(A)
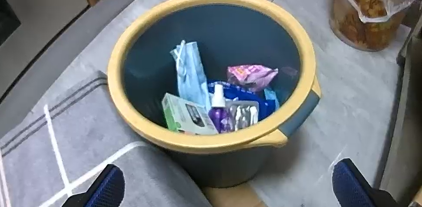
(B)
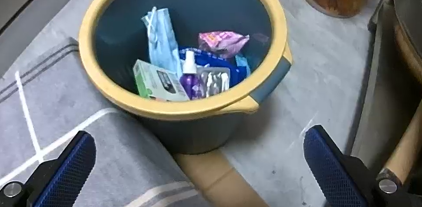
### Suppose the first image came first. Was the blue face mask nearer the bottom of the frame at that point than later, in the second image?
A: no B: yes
B

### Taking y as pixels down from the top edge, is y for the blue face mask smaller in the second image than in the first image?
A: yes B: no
A

